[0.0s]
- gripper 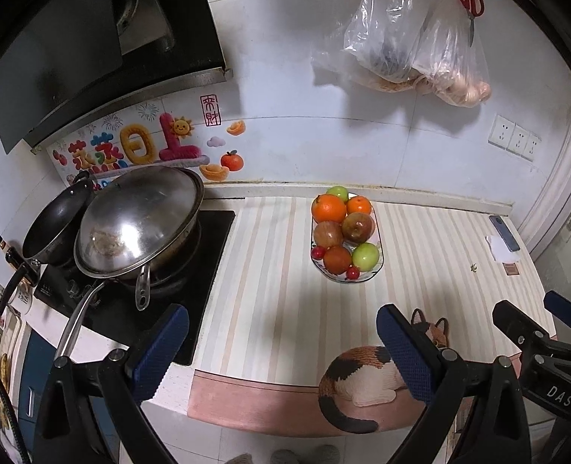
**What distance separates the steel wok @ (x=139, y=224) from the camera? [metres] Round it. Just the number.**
0.34

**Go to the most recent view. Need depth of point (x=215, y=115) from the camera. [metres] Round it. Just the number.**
0.48

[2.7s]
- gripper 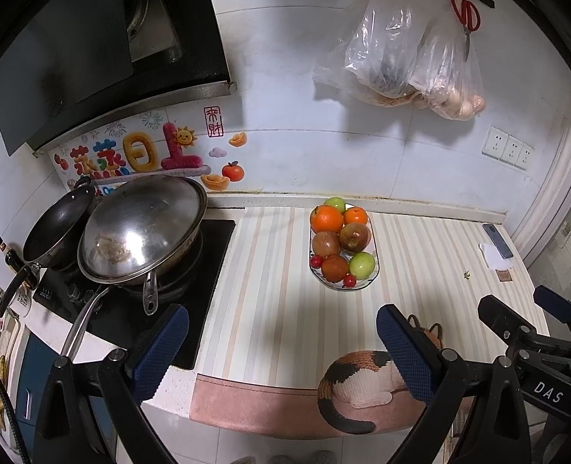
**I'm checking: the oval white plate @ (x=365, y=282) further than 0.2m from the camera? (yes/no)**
Yes

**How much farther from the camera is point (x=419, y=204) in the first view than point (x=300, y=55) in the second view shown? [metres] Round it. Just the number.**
0.24

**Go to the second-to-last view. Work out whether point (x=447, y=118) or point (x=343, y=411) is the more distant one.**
point (x=447, y=118)

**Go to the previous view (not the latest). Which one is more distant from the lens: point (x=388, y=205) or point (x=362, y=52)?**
point (x=388, y=205)

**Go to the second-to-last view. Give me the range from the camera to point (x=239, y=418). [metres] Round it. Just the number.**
0.28

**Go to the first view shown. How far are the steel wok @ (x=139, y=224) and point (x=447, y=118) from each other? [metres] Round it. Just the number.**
0.70

